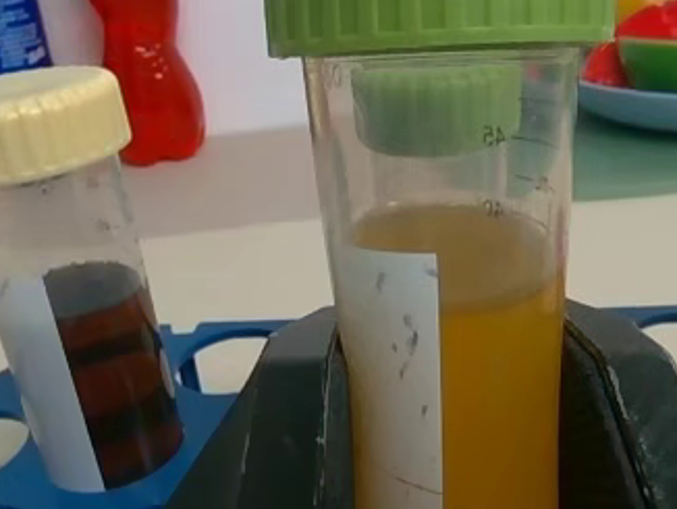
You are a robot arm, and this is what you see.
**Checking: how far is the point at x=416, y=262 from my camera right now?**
It's roughly 0.078 meters from the lens.

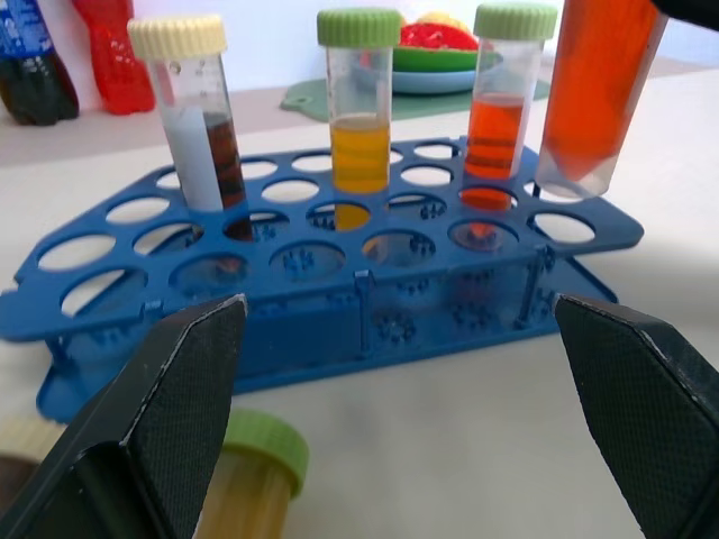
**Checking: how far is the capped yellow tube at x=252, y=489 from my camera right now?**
It's roughly 0.125 meters from the lens.

